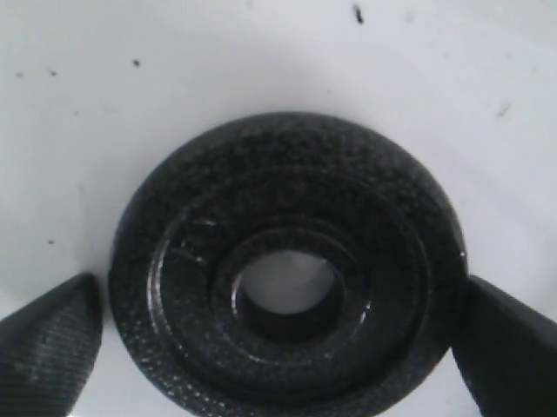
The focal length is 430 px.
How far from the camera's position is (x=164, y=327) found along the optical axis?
0.11m

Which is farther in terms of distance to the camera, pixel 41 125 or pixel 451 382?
pixel 451 382

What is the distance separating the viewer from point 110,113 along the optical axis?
10.0cm

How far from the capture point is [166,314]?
0.353 feet

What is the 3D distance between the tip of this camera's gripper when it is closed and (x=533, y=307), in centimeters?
7.4

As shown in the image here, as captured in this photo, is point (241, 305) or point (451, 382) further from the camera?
point (451, 382)

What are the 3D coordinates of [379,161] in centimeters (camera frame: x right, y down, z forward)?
(2.4, -0.7, 10.0)

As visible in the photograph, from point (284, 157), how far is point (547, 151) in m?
0.07

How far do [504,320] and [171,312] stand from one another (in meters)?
0.08

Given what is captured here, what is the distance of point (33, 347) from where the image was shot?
0.09 m

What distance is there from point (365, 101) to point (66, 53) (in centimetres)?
6.8

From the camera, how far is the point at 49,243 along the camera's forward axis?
0.11 meters

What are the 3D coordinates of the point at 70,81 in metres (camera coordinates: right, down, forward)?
(-0.046, -0.025, 0.097)

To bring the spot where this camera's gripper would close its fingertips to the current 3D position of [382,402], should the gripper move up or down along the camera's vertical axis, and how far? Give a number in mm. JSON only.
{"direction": "down", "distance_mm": 25}

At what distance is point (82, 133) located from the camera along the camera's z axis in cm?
10.1

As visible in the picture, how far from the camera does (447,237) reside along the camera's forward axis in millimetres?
105

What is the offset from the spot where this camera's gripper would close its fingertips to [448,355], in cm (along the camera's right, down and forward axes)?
(5.1, 1.7, 0.8)

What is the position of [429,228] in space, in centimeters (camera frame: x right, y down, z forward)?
(3.7, 0.9, 10.4)

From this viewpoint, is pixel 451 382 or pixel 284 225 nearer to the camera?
pixel 284 225

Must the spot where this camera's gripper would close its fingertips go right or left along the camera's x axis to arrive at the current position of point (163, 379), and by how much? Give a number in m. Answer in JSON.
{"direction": "left", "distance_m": 0.029}

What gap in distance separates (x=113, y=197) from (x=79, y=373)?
46 millimetres

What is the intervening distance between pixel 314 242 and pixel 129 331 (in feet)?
0.17

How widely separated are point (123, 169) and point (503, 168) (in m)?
0.10

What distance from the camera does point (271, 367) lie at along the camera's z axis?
0.369ft

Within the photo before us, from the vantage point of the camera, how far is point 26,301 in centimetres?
11.6
